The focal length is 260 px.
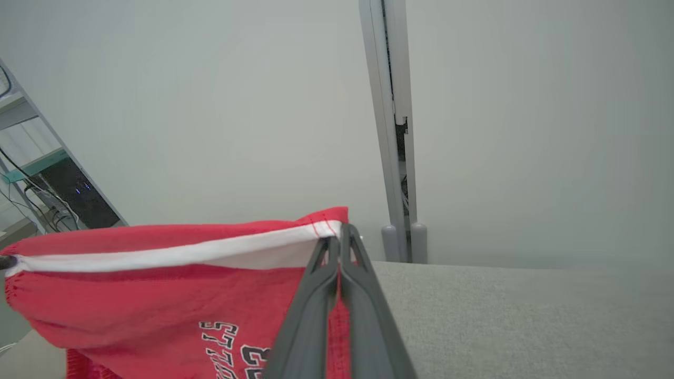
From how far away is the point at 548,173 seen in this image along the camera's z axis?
483 millimetres

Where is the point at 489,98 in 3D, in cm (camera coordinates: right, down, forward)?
(26.5, -19.5, 44.3)

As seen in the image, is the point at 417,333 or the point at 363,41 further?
the point at 363,41

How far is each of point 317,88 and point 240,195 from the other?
0.374m

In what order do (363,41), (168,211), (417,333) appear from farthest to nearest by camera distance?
(168,211)
(363,41)
(417,333)

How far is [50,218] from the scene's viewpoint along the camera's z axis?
1322 mm

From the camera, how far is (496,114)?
1.489 feet

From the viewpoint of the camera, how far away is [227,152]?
0.655 m

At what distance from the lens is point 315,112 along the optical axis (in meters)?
0.536

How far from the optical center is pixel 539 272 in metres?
0.333

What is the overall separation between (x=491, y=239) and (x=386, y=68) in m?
0.448

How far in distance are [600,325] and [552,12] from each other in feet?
1.376

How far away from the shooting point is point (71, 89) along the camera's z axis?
66.0 centimetres

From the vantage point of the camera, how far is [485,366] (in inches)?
9.47

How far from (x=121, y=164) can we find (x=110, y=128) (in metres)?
0.119

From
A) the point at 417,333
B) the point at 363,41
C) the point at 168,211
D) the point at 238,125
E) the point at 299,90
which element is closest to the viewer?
the point at 417,333

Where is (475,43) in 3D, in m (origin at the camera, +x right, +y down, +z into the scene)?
(0.222, -0.268, 0.405)

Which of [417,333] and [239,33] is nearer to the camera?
[417,333]

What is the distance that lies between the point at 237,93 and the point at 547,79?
57.7cm

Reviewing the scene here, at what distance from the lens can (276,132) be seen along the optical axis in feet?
1.921

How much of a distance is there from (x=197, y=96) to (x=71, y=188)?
4.319ft

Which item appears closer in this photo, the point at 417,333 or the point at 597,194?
the point at 417,333

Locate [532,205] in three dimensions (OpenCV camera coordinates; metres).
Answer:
(0.405, -0.012, 0.528)
